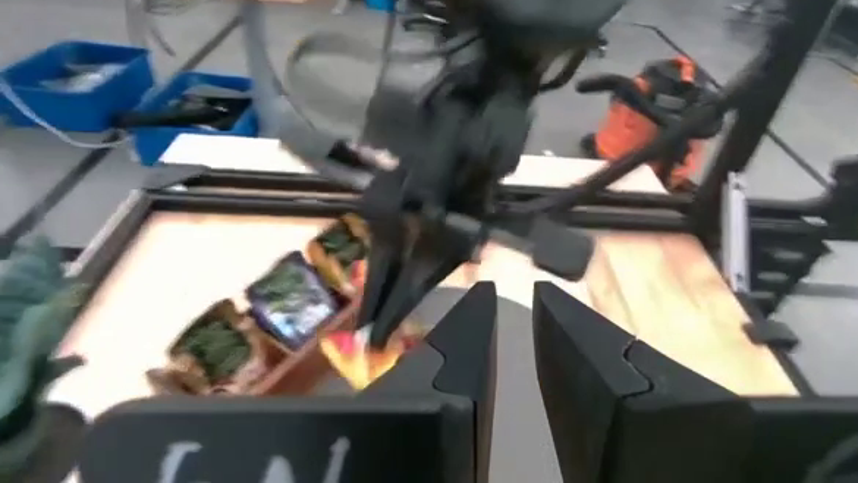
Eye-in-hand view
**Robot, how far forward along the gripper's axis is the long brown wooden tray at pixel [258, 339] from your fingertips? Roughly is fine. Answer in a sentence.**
The forward offset of the long brown wooden tray at pixel [258, 339] from the gripper's fingertips along the approach axis is 23 centimetres.

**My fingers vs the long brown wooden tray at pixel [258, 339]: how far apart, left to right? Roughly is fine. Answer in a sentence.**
Taken left-right from the claw, the long brown wooden tray at pixel [258, 339] is located 18 centimetres to the left.

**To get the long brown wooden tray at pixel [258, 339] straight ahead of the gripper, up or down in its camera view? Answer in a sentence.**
For pointing at the long brown wooden tray at pixel [258, 339], the required shift in the wrist image is down.

